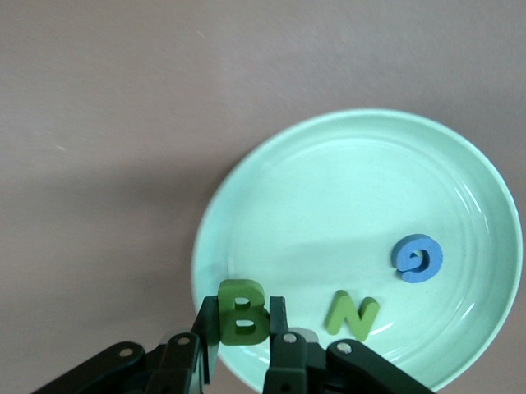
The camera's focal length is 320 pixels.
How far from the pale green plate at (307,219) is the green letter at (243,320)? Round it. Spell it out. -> Three inches
